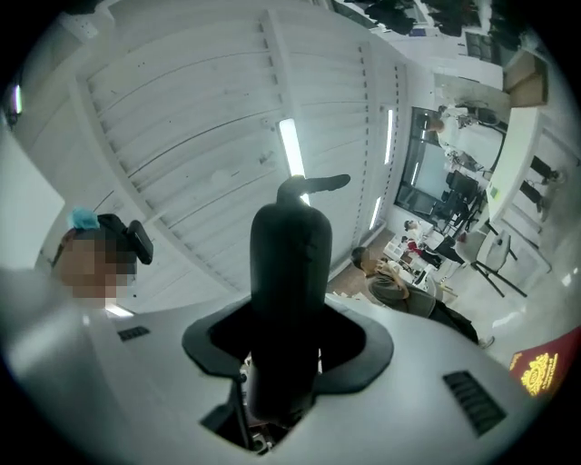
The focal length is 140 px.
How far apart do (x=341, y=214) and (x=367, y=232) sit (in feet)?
7.477

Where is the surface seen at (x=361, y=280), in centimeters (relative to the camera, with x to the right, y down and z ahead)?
(241.2, 176.4, 408.8)

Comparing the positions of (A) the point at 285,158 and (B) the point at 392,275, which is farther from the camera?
(A) the point at 285,158

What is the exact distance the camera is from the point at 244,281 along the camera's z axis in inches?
100.25

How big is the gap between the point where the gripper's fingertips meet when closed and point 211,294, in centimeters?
286.7

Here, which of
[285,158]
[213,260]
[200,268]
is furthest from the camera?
[213,260]

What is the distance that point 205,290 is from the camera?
2.107 meters

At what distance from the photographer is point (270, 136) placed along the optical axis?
1.470 metres

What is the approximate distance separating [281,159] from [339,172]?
4.335ft

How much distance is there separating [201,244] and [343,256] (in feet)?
14.869

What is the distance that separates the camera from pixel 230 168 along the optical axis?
1423mm

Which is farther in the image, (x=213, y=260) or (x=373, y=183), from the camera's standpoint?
(x=373, y=183)

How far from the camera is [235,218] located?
179.9cm

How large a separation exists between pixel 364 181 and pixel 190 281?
4242mm

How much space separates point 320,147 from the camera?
1.936 meters

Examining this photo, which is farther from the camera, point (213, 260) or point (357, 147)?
point (357, 147)

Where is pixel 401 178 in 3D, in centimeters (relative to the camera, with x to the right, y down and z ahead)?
(400.7, -174.6, 392.4)

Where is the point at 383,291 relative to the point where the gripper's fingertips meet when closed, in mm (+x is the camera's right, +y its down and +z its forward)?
(715, 427, 750)

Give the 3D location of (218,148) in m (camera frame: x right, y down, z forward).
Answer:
(-0.754, -0.837, 1.240)

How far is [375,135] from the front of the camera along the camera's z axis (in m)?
2.251

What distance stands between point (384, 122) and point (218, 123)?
351.6 centimetres

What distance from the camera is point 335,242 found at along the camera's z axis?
12.653 feet

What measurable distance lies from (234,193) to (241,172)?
0.927ft

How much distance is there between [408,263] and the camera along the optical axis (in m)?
3.745

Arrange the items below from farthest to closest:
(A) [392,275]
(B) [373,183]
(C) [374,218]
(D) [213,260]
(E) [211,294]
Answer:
(C) [374,218] > (B) [373,183] > (E) [211,294] > (D) [213,260] > (A) [392,275]

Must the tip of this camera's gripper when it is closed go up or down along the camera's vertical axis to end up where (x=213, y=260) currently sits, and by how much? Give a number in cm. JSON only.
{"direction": "down", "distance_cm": 45.3}

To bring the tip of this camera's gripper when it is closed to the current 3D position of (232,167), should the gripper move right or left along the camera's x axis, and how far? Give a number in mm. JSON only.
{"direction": "left", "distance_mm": 642}
